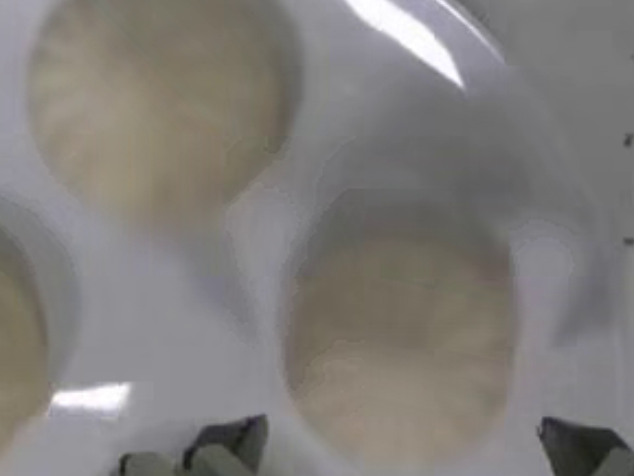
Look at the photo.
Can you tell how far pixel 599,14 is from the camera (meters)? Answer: 0.273 m
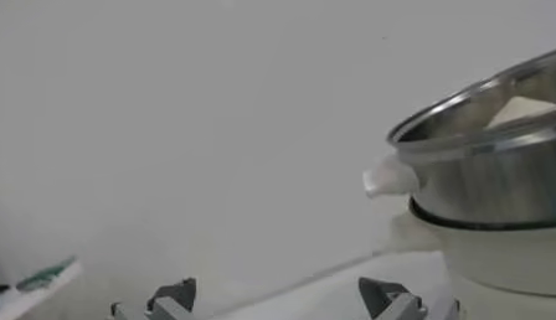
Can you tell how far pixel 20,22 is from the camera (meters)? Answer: 0.704 m
